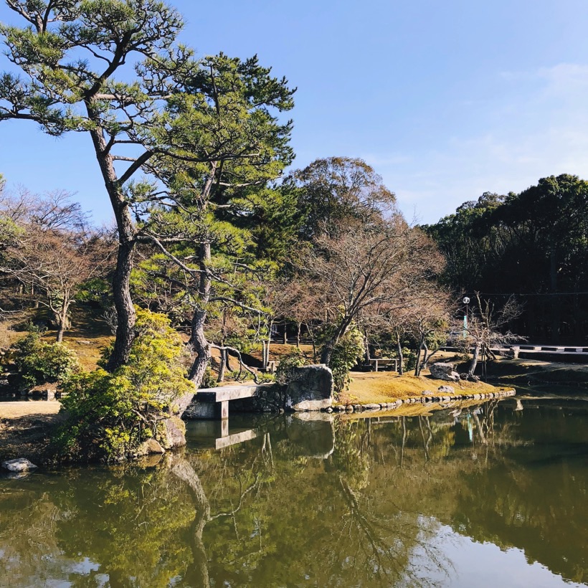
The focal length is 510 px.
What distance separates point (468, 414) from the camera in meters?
14.8

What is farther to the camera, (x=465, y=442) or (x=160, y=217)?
(x=465, y=442)

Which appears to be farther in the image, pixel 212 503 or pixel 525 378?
pixel 525 378

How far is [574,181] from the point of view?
1108 inches

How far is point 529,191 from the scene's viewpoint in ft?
95.3

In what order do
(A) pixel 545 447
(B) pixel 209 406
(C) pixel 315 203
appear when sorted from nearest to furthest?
(A) pixel 545 447 → (B) pixel 209 406 → (C) pixel 315 203

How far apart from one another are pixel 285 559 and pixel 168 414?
15.0 feet

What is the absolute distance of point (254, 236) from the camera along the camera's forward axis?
21422 millimetres

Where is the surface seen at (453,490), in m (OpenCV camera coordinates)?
(2.30, 2.83, 7.41)

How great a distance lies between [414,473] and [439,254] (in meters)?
22.1

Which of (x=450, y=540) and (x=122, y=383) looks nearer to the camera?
(x=450, y=540)

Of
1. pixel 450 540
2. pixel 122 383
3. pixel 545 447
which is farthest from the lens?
pixel 545 447

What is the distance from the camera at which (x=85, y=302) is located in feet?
84.2

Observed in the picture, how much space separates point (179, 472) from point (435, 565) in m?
4.39

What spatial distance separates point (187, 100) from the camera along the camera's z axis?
8.07 meters

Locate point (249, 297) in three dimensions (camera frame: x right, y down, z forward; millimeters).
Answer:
(-844, 62, 9844)

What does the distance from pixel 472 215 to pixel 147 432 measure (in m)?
32.1

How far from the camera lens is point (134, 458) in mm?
8680

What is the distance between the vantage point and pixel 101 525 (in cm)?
592

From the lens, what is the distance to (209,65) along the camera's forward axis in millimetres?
9945

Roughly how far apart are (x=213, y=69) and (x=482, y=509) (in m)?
10.7

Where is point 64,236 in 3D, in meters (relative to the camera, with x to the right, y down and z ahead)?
(-9.34, -2.35, 20.97)

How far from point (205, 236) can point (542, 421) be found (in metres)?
10.2
